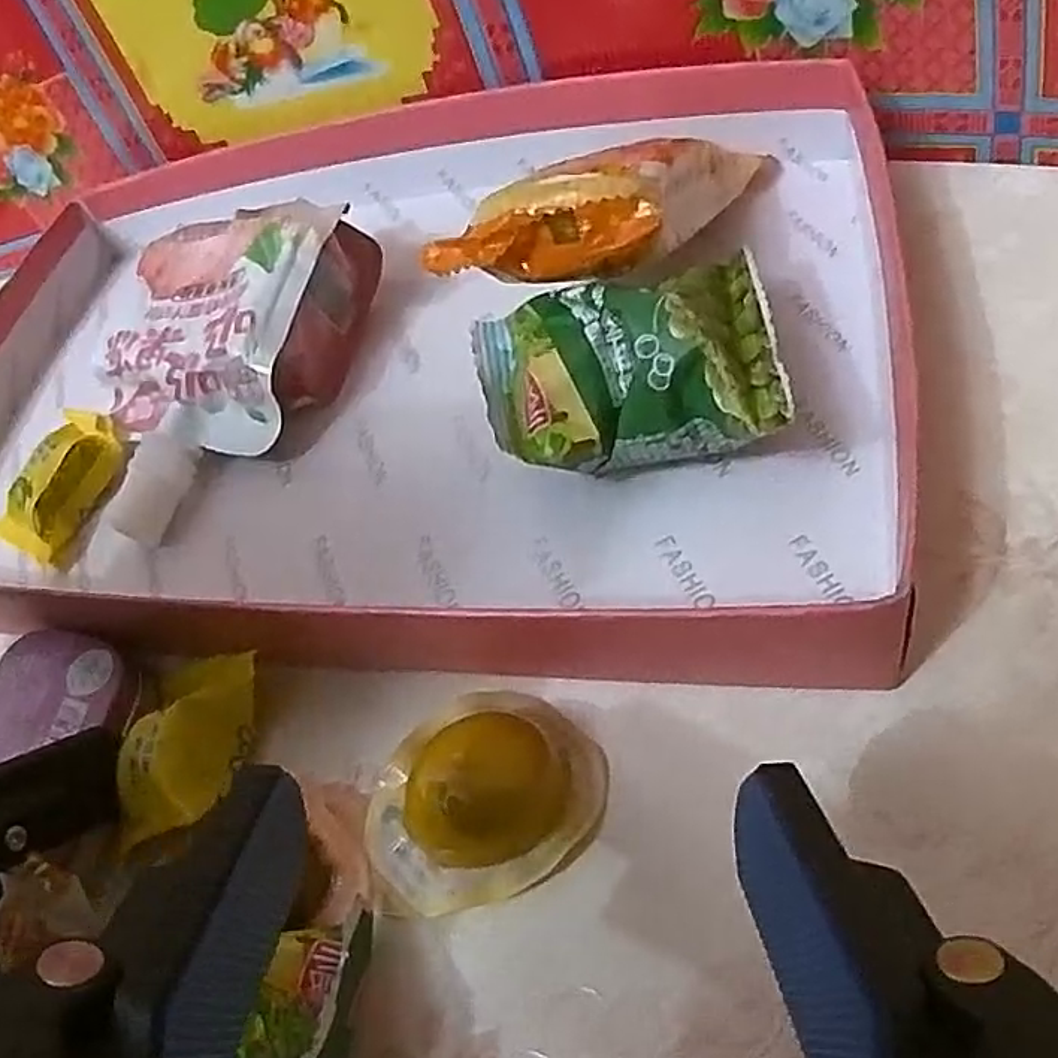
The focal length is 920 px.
Question: Would the left arm have the shorter reach to the yellow wrapper seen at <184, 752>, if arms stood at the photo's left and right edges?
1) yes
2) no
Answer: 1

Question: Sweeping the yellow wrapper seen at <184, 752> away from the green packet seen at <598, 374> means moving it which way in the image, left or right?
1) right
2) left
Answer: 2

Question: Suppose the planner mirrors the frame horizontally. Which side, right or left, holds the pink tray seen at <764, 570>?
1) right
2) left
Answer: 2

